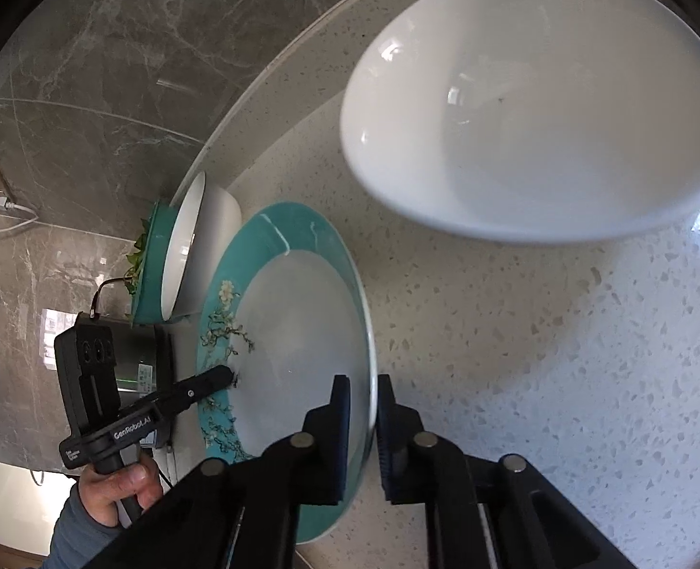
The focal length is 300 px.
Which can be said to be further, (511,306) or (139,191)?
(139,191)

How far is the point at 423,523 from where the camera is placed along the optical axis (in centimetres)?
9.4

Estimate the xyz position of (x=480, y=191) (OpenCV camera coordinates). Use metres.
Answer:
(0.053, -0.039, 0.109)

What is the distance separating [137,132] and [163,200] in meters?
0.18

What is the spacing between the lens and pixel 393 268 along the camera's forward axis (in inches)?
5.36

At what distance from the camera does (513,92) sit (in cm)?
10.2

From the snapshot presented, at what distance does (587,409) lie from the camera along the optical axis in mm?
65

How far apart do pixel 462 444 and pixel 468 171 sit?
0.11 metres

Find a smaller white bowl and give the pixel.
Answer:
[183,254]

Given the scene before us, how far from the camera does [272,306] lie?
0.20 meters

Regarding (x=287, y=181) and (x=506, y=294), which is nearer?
(x=506, y=294)

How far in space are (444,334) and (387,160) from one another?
2.75 inches

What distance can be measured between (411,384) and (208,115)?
1.001 ft

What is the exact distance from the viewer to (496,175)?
106 millimetres

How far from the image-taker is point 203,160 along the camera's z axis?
0.963 ft

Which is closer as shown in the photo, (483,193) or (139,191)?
(483,193)

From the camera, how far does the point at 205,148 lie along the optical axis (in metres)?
0.28

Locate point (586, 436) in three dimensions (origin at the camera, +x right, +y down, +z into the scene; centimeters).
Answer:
(7.8, 4.8, 6.2)
